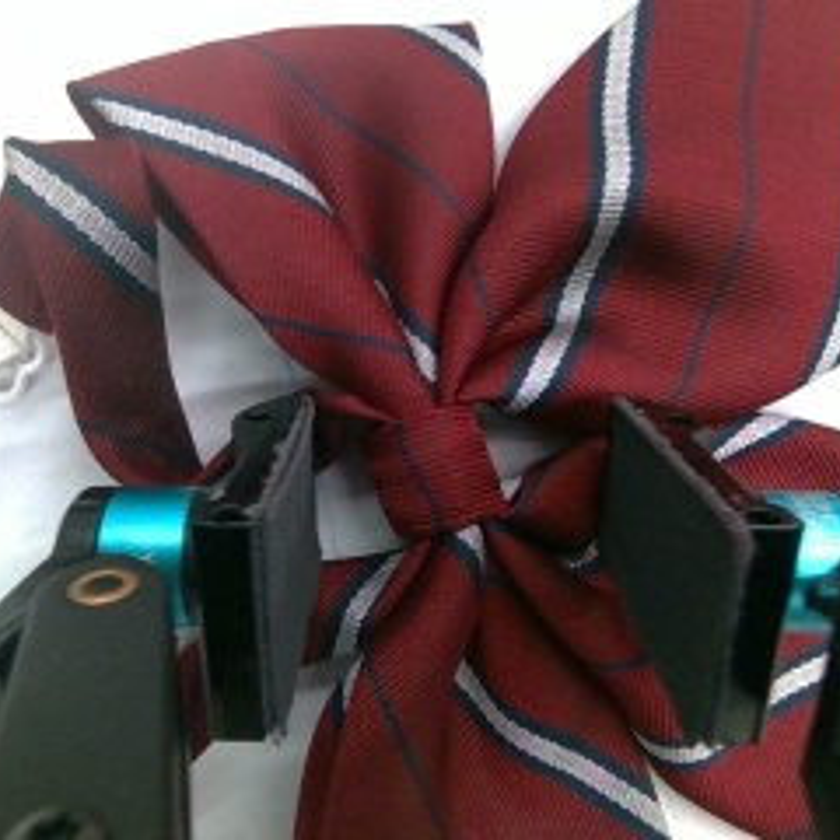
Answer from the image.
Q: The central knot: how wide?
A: 1.5 cm
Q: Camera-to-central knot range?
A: 9.7 cm
